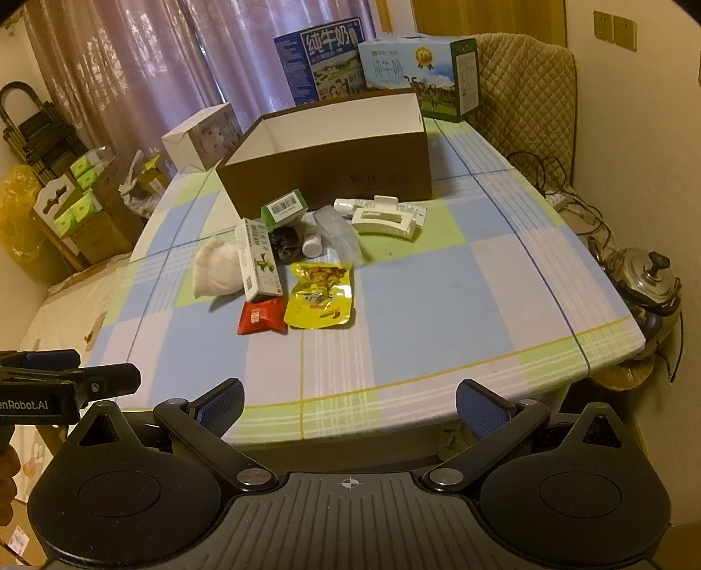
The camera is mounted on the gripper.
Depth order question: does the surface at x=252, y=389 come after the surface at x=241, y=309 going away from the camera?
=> no
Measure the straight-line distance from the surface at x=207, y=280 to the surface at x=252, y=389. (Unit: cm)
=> 16.8 cm
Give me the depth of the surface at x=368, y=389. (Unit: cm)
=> 31.7 cm
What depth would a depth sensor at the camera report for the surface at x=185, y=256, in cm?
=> 55.1 cm
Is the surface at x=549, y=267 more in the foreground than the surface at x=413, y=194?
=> yes
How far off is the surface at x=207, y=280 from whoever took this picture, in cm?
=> 41.5 cm
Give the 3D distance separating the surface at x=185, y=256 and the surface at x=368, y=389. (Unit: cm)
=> 43.4 cm
